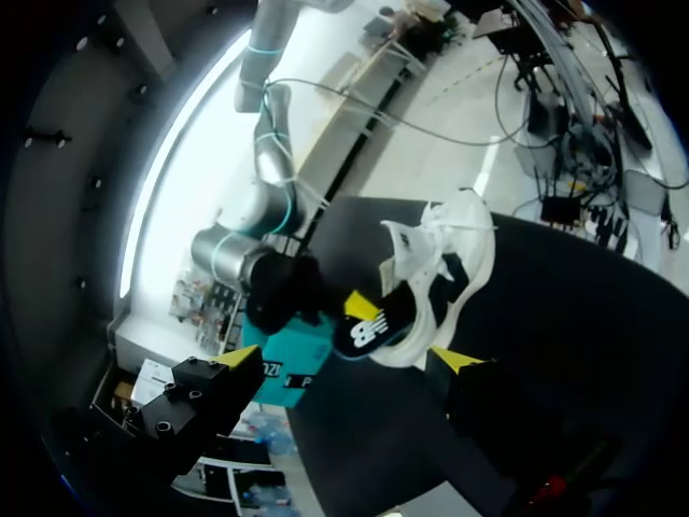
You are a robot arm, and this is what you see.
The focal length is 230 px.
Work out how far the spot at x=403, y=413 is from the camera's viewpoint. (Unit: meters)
About 0.299 m from the camera.
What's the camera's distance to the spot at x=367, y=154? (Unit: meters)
Roughly 2.891 m.
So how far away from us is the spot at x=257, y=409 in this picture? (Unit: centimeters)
272.7 cm from the camera.
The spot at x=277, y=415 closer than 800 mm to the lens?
no
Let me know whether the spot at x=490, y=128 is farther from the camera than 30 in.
yes
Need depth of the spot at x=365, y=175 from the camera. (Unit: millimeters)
Around 2711 mm.
